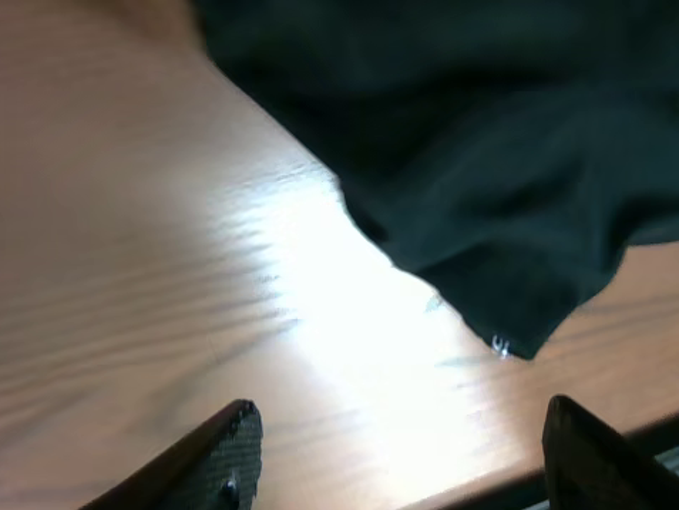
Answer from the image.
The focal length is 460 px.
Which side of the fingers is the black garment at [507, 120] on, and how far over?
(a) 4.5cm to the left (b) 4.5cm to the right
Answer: (b)
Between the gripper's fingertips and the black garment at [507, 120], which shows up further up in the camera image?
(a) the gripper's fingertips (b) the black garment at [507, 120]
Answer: (b)
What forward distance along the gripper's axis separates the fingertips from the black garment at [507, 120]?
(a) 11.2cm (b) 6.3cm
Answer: (a)
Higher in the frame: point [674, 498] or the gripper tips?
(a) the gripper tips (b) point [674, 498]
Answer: (a)
